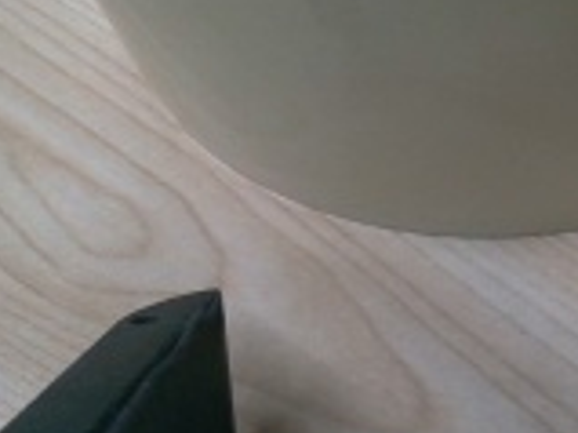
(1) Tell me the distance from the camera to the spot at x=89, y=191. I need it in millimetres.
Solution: 131
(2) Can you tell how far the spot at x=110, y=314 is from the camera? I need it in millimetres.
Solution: 118
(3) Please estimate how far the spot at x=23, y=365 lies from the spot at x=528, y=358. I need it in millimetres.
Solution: 69
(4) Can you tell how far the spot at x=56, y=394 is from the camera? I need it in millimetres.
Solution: 72
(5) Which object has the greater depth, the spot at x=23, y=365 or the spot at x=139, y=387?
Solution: spot at x=23, y=365
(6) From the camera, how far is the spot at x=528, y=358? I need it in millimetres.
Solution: 102
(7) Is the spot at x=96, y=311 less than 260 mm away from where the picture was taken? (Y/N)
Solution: Y
